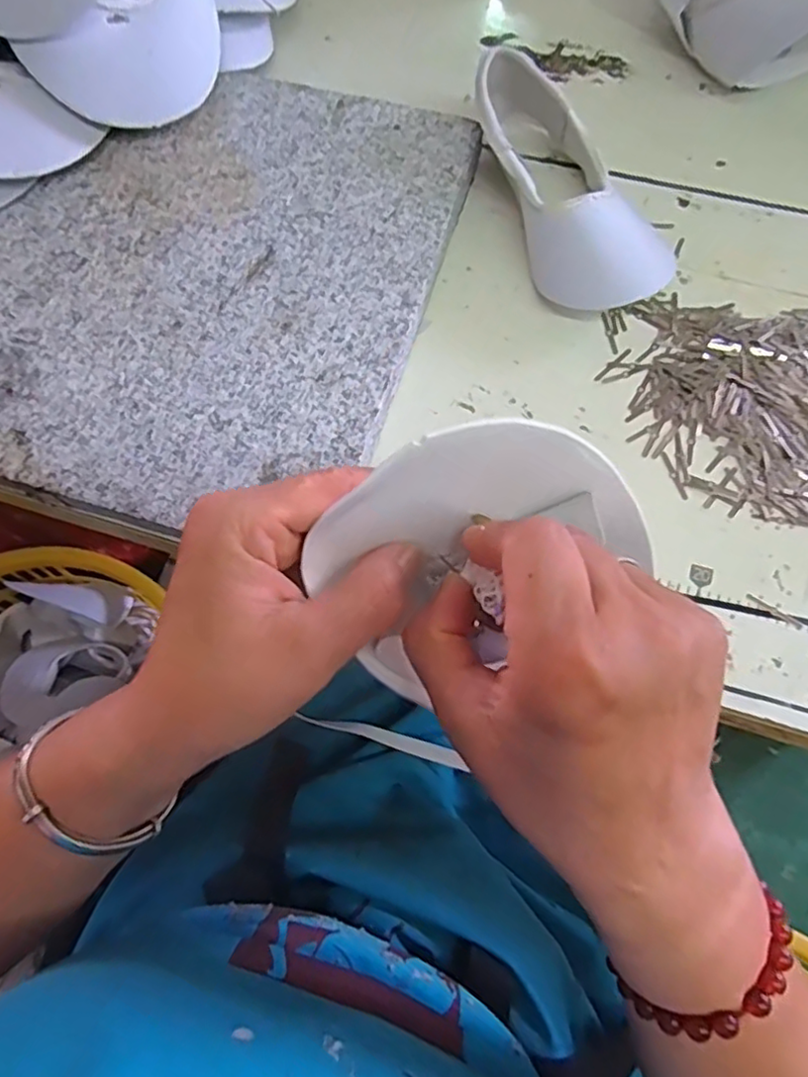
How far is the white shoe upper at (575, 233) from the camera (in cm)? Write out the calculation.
Opposite edges: (482, 55), (649, 297)
True size ≈ 17.2 cm
Apparent size = sqrt((649 - 482)^2 + (297 - 55)^2) = 294 px
Focal length ≈ 630 px
Distance = focal length * true size / apparent size = 630 * 17.2 / 294 = 36.9 cm
